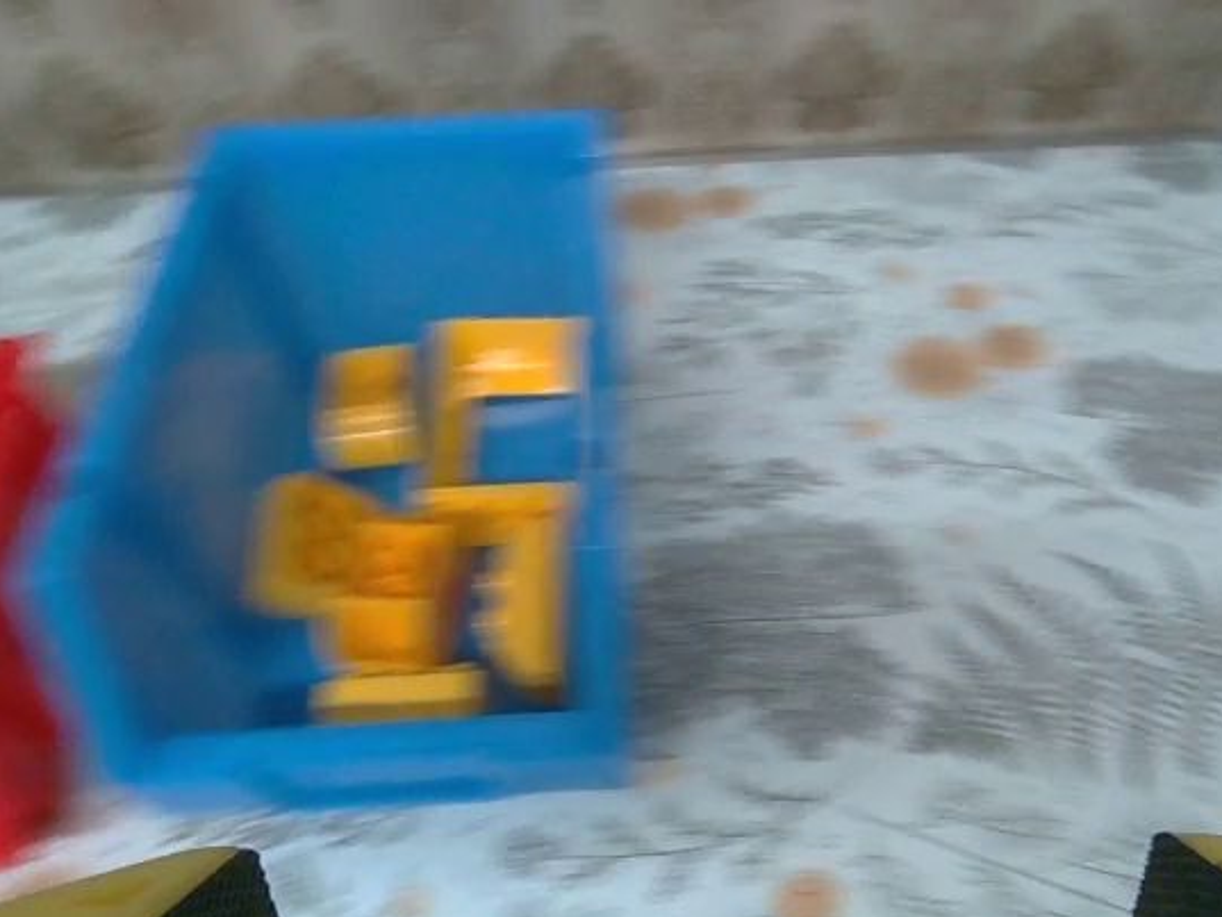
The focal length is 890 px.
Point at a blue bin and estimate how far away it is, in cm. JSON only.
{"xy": [349, 205], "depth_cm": 35.3}
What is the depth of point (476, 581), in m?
0.344
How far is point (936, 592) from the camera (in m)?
0.352
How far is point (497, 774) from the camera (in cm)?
26.4
